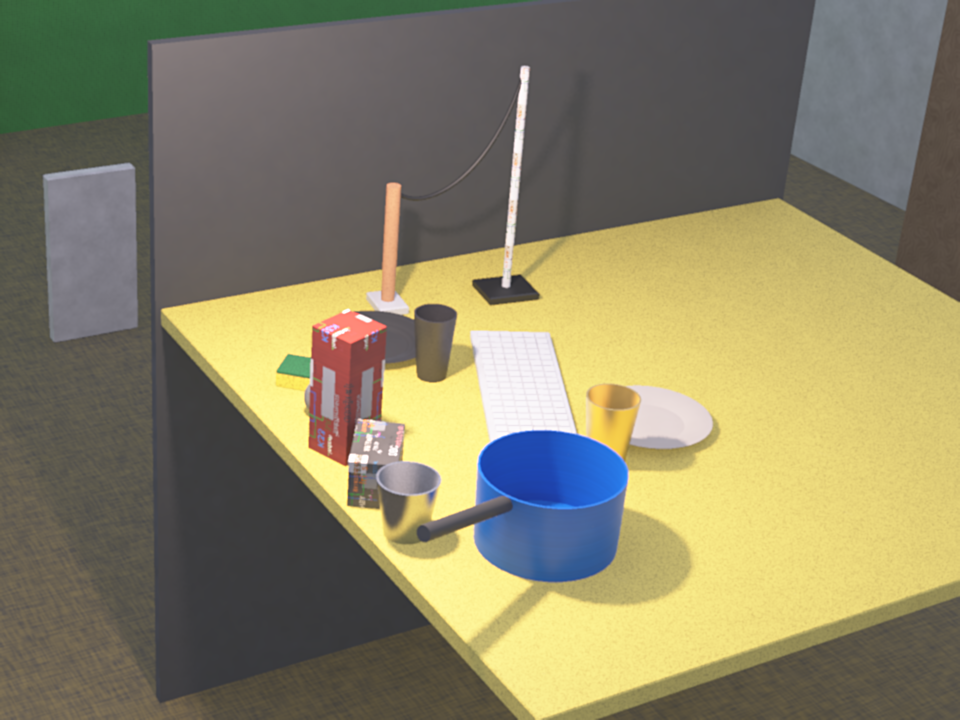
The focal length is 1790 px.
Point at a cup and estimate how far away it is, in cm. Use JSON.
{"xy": [433, 340], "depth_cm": 273.2}
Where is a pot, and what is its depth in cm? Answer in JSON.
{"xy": [538, 528], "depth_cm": 228.2}
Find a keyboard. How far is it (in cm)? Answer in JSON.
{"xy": [520, 382], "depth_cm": 276.3}
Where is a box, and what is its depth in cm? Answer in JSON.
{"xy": [370, 458], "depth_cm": 242.2}
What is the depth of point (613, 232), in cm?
334.5
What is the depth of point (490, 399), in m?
2.707
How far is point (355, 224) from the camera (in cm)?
305.4
